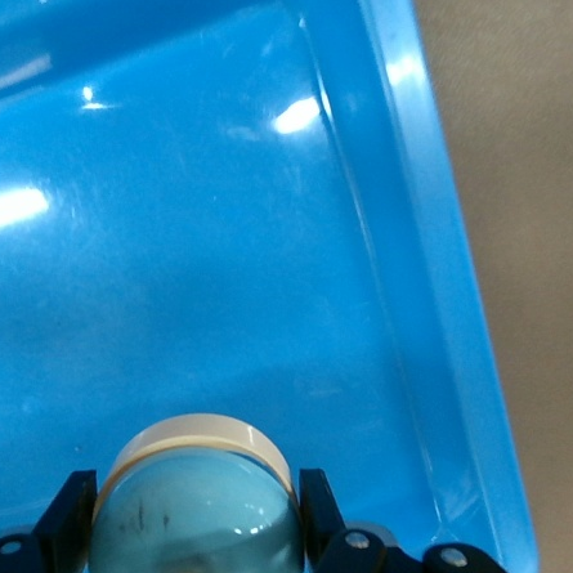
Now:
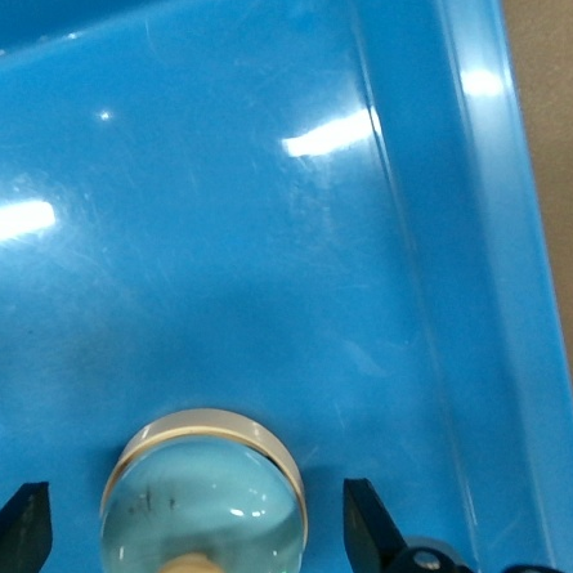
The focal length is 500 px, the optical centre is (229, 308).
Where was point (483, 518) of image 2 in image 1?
[434, 457]
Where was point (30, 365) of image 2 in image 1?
[59, 350]
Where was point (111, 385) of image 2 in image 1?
[127, 364]
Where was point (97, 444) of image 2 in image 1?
[117, 413]
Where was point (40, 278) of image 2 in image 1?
[64, 279]
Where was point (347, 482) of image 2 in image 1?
on the gripper
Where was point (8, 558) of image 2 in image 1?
on the gripper
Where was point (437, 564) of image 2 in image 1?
on the gripper
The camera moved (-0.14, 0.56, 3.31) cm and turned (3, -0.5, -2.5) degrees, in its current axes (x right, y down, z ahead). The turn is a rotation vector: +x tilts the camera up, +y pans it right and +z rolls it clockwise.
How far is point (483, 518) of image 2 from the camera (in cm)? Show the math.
In image 1: (434, 457)
Lens distortion: small
Without the rotation = (434, 457) rotated by (-3, 0.5, 2.5) degrees = (435, 496)
Shift in x = 435 - 483 = -48 px
Pixels from centre = 435 - 229 = 206 px
Depth = (focal length · move right - pixels from centre · move ahead) / shift = (500 · (-0.14) - 206 · 3.31) / (-48) = (-70 - 681.86) / (-48) = -751.86 / (-48) = 15.7 cm
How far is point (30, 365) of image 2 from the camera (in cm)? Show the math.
In image 1: (59, 350)
Lens distortion: small
Without the rotation = (59, 350) rotated by (-3, 0.5, 2.5) degrees = (61, 369)
Shift in x = 61 - 30 = 31 px
Pixels from centre = 61 - 229 = -168 px
Depth = (focal length · move right - pixels from centre · move ahead) / shift = (500 · (-0.14) - (-168) · 3.31) / 31 = (-70 - (-556.08)) / 31 = 486.08 / 31 = 15.7 cm
